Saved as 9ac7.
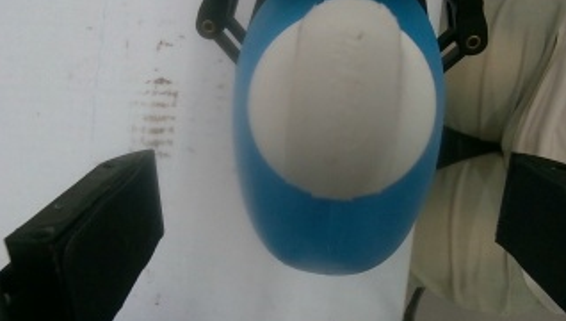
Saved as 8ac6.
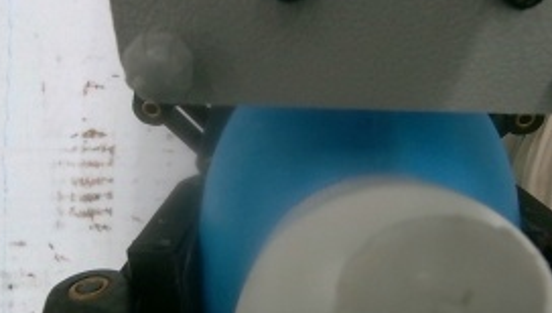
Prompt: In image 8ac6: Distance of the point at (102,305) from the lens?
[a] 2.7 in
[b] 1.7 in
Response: a

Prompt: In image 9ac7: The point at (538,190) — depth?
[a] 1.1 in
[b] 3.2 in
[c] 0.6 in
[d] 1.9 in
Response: b

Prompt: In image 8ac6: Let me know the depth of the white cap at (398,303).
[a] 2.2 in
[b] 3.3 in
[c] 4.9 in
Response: a

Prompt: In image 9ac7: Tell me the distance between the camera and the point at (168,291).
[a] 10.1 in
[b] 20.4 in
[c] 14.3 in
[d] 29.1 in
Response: c

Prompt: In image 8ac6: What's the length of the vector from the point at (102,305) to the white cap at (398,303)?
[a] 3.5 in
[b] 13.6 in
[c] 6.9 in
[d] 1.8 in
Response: d

